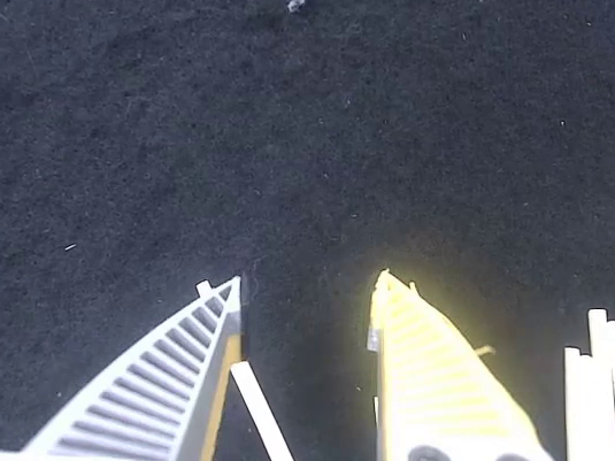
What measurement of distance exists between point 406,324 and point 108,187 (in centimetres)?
10.8

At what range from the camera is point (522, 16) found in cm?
22.1

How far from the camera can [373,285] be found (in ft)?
0.574

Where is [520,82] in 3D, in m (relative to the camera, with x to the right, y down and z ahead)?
(0.085, -0.060, 0.211)

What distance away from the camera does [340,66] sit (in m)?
0.197

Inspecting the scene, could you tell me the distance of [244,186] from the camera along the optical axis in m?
0.177

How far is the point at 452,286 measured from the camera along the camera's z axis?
180mm

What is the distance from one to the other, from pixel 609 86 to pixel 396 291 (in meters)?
0.157

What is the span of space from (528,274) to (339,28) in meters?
0.115

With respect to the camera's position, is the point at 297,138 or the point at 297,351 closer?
the point at 297,351

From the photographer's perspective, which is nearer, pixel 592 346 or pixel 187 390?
pixel 187 390

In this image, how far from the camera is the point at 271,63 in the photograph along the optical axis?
0.630 feet

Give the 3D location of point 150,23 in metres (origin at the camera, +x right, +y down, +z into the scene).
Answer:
(-0.057, -0.075, 0.188)

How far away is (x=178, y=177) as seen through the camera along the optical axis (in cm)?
17.4

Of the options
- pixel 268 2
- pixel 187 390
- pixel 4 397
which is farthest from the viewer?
pixel 268 2

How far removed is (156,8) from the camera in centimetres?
19.0

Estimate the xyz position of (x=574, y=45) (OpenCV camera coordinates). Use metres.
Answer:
(0.113, -0.078, 0.222)

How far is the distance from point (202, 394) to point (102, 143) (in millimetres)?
110

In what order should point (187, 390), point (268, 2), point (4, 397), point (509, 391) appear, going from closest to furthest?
1. point (187, 390)
2. point (4, 397)
3. point (509, 391)
4. point (268, 2)

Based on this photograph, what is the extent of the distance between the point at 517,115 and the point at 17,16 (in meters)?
0.188

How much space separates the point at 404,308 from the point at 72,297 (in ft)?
0.330

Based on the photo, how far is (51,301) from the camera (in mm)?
157

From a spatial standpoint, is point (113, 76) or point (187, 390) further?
point (113, 76)
